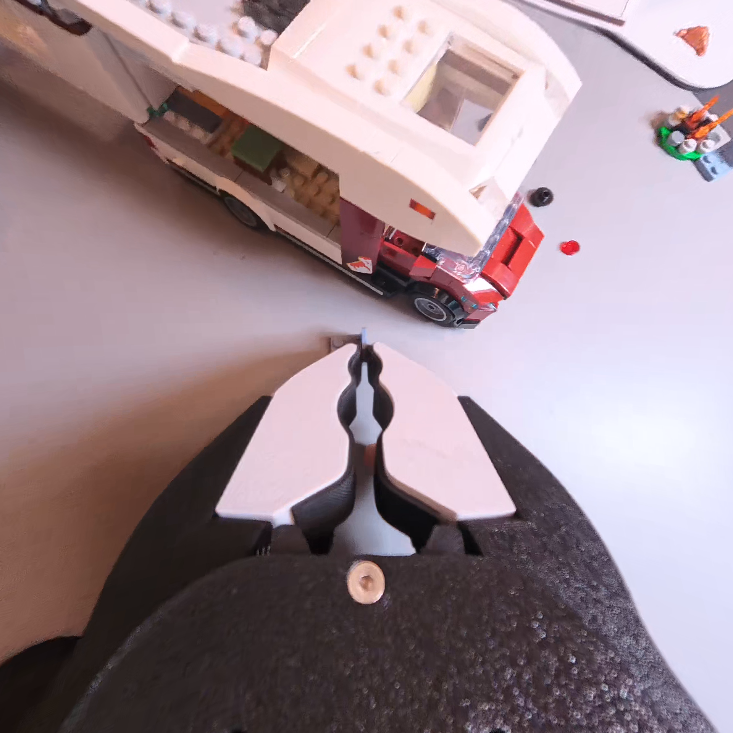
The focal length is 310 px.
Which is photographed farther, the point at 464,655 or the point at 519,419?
the point at 519,419

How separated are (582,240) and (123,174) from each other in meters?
0.254

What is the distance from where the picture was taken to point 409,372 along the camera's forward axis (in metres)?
0.107

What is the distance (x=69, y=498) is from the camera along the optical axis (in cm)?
14.0

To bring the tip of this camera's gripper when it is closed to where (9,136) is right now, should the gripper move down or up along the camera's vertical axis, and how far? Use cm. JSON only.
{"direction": "up", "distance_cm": 11.3}

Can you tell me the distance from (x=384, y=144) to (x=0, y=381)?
200 millimetres

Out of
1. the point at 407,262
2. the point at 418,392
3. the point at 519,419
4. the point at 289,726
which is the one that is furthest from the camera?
the point at 519,419

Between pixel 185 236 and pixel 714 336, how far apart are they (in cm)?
29.2

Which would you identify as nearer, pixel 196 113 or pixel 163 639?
pixel 163 639

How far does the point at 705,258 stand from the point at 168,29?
269 mm

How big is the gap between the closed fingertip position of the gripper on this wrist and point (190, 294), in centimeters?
9.5

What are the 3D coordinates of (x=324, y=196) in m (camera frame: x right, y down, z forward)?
(-0.019, -0.079, 0.142)

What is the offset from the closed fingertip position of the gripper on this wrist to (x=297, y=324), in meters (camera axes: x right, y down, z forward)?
(-0.035, -0.013, 0.014)

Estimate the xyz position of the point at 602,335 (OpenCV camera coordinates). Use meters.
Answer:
(0.128, -0.017, 0.166)

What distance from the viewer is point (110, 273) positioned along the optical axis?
0.512 ft

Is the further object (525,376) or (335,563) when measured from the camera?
(525,376)

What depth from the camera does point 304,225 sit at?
0.451 feet

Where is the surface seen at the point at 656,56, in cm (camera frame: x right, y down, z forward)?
(18.1, -19.3, 19.1)

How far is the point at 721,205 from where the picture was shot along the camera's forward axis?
7.18 inches

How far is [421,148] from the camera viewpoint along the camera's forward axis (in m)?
0.081

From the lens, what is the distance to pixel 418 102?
0.092 meters

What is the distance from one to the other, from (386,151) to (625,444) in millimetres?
178

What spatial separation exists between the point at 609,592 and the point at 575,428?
0.410ft

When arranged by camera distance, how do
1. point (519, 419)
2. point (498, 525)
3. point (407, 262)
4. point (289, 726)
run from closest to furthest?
1. point (289, 726)
2. point (498, 525)
3. point (407, 262)
4. point (519, 419)

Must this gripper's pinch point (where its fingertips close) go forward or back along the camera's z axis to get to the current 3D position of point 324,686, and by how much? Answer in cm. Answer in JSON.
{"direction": "back", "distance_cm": 10.5}

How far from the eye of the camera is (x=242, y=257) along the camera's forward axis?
0.162m

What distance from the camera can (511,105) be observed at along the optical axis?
0.278 feet
